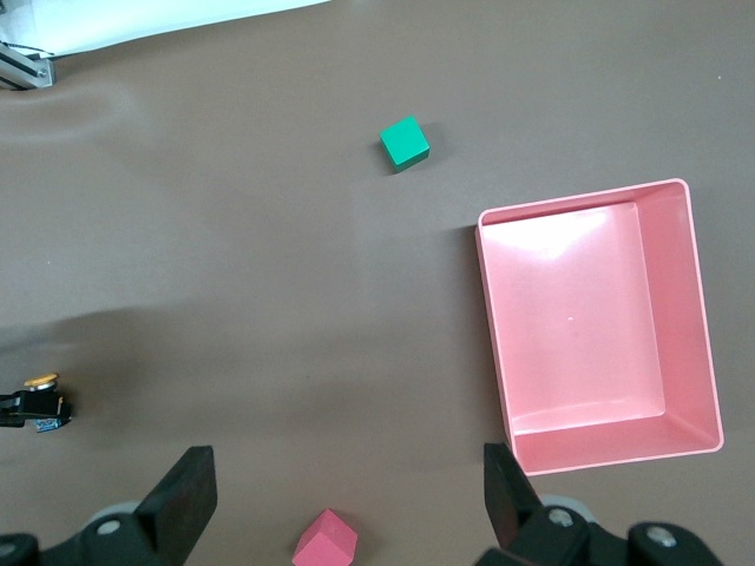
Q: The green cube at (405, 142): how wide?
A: 5.1 centimetres
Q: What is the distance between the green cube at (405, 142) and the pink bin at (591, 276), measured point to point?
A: 31.1 centimetres
